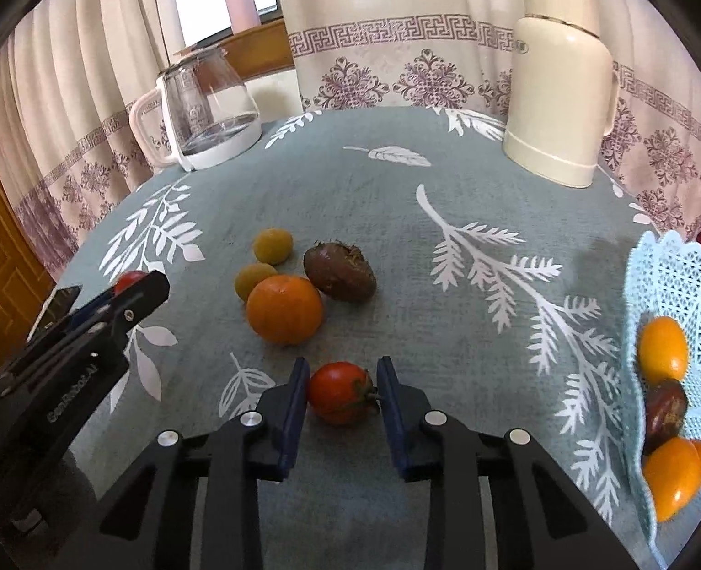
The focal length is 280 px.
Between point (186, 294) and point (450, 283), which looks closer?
point (450, 283)

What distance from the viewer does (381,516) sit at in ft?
0.285

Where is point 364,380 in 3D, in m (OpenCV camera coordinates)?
(0.006, 0.037, 0.105)

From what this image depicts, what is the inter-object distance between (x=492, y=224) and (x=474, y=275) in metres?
0.057

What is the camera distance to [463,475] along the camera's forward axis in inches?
2.03

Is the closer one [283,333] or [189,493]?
[189,493]

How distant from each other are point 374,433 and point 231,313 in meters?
0.116

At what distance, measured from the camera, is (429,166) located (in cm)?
25.2

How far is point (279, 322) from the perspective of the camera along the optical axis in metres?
0.133

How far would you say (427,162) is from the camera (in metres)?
0.259

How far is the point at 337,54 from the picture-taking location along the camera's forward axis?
14.97 inches

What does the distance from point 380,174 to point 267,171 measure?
13.6 centimetres

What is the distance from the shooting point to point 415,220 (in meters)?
0.202

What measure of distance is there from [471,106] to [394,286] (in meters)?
0.436

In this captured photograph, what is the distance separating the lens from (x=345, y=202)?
0.750 ft

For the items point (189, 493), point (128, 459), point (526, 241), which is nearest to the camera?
point (189, 493)

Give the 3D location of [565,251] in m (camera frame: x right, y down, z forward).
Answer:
(0.161, -0.026, 0.165)

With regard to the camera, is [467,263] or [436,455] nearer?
[436,455]

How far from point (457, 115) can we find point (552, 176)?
0.189m

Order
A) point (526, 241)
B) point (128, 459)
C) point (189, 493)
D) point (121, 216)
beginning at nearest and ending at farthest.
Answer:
point (189, 493)
point (128, 459)
point (526, 241)
point (121, 216)

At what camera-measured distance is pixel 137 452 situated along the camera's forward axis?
0.109 metres

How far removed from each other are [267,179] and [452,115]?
11.33 inches

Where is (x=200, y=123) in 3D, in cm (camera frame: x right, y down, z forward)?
(-22.5, -24.7, 33.1)
